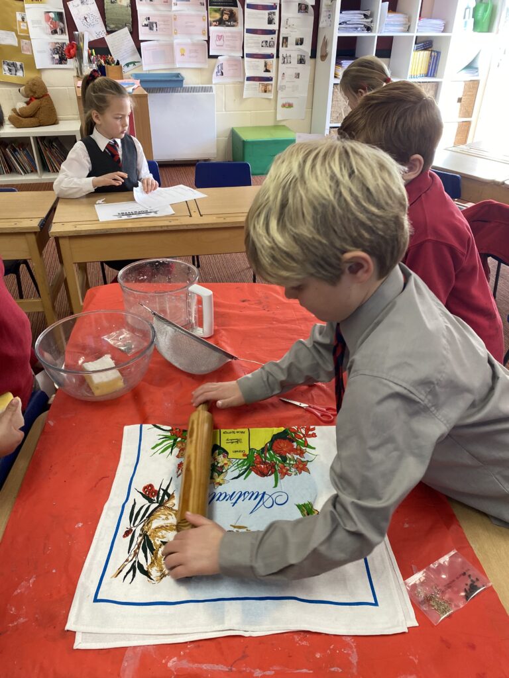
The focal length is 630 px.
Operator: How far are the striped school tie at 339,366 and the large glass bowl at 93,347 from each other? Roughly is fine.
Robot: 0.55 meters
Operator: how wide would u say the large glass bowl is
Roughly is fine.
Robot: 0.24 meters
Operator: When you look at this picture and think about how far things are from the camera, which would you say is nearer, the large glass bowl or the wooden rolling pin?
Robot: the wooden rolling pin
